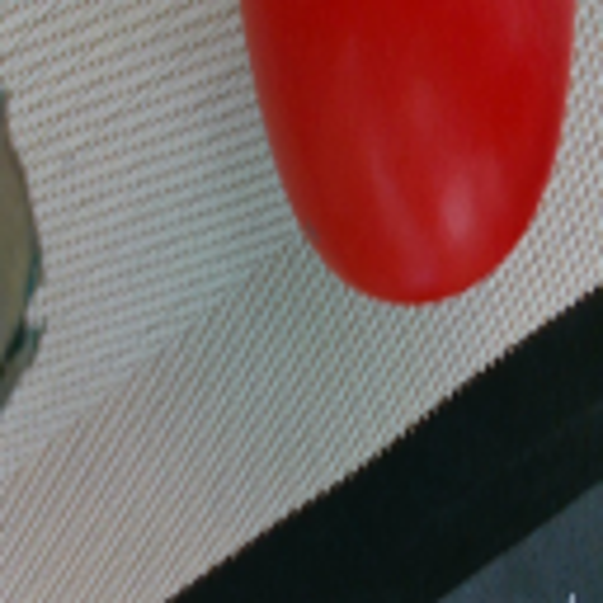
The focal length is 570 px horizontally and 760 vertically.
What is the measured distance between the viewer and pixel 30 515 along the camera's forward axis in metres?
0.140

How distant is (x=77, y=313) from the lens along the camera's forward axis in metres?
0.126

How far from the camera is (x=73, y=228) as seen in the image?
0.120 metres

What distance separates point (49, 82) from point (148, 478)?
71 millimetres

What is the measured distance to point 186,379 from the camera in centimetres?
13.2

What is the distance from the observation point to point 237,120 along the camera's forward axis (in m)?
0.114

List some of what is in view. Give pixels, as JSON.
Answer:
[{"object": "red tomato", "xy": [412, 129]}]

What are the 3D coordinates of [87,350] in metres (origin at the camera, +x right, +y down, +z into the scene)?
(-0.048, 0.007, 0.129)

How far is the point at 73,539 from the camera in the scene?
0.144m

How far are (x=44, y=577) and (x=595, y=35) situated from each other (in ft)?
0.515

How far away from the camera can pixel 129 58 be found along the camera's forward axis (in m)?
0.110

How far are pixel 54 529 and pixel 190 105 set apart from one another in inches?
3.38

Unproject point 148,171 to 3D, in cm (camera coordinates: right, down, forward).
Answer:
(-3.1, -2.1, 11.7)

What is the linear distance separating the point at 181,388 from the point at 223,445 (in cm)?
1.5

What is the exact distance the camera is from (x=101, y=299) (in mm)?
126
